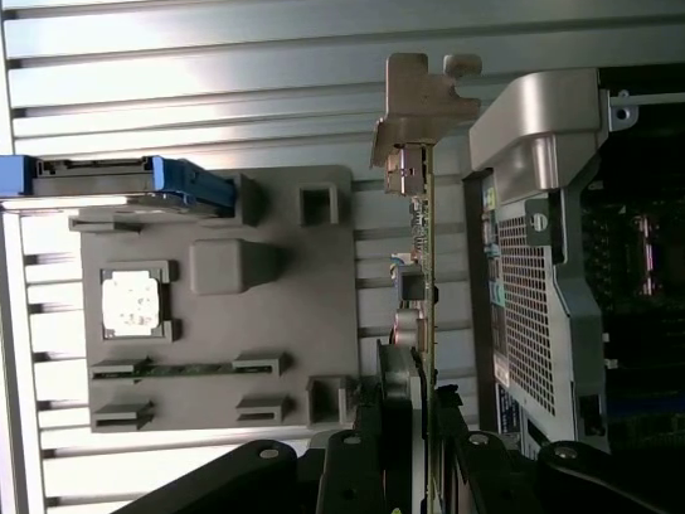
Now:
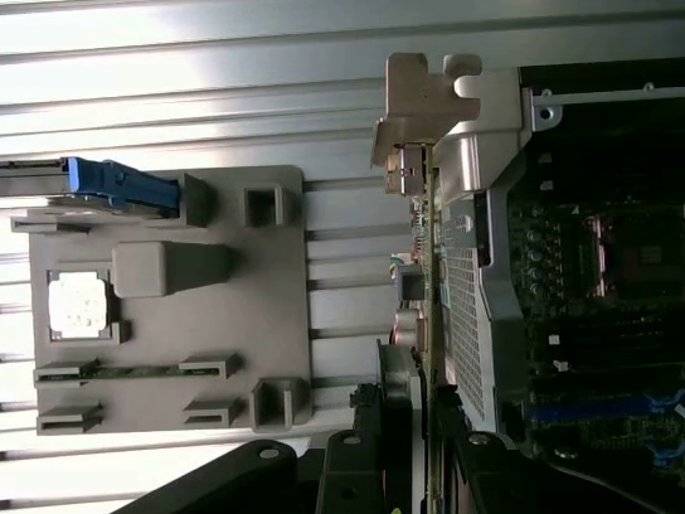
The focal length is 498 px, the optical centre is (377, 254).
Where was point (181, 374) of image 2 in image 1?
[233, 372]
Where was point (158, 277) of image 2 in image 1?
[236, 275]
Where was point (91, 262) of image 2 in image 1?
[142, 261]
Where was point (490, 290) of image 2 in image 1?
[565, 287]
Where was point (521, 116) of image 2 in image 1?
[599, 116]
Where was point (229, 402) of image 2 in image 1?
[279, 400]
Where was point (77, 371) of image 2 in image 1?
[131, 368]
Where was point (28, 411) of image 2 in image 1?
[78, 409]
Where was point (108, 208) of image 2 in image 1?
[179, 206]
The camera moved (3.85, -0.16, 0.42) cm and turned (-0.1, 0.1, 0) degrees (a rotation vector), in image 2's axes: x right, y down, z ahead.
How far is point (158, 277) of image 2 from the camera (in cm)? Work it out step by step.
In image 1: (236, 275)
Lens distortion: small
Corrected for the turn = (236, 275) rotated by (0.1, -0.1, 0) degrees = (235, 274)
Shift in x = 235 - 158 = 77 px
Pixels from centre = 235 - 377 = -142 px
Depth = (focal length * move right - pixels from centre * move ahead) / shift = (498 * 3.85 - (-142) * 0.42) / 77 = (1917.3 - (-59.64)) / 77 = 1976.94 / 77 = 25.7 cm
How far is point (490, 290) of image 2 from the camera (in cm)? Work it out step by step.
In image 1: (565, 287)
Lens distortion: small
Corrected for the turn = (565, 287) rotated by (0.1, -0.1, 0) degrees = (564, 286)
Shift in x = 564 - 490 = 74 px
Pixels from centre = 564 - 377 = 187 px
Depth = (focal length * move right - pixels from centre * move ahead) / shift = (498 * 3.85 - 187 * 0.42) / 74 = (1917.3 - 78.54) / 74 = 1838.76 / 74 = 24.8 cm
